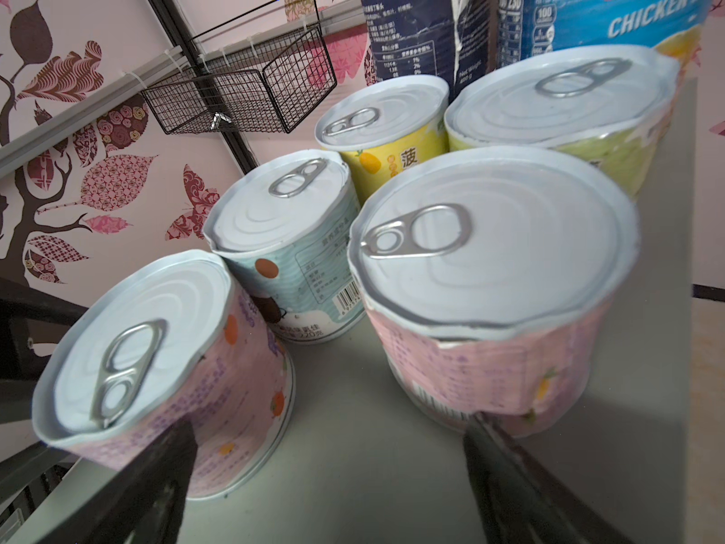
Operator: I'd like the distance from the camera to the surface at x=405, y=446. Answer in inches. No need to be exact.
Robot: 5
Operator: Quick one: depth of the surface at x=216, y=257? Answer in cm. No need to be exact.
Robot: 12
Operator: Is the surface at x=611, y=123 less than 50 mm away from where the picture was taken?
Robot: Nope
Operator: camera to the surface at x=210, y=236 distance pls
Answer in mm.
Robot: 134
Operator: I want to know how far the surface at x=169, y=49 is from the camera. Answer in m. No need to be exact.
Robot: 0.58
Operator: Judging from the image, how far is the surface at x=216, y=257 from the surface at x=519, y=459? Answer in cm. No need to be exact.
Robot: 11
